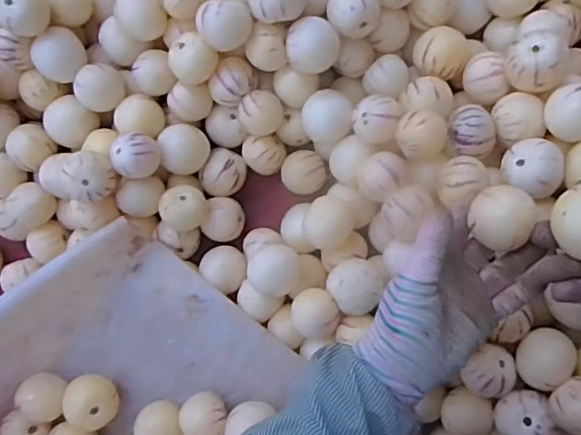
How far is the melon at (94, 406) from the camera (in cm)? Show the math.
Endpoints: (90, 373), (90, 432)
Physical size ≈ 5.9 cm
Size in pixels = 432 - 373 = 59 px
Focal length ≈ 570 px
Distance from the camera = focal length · physical size / size in pixels = 570 · 5.9 / 59 = 57.0 cm
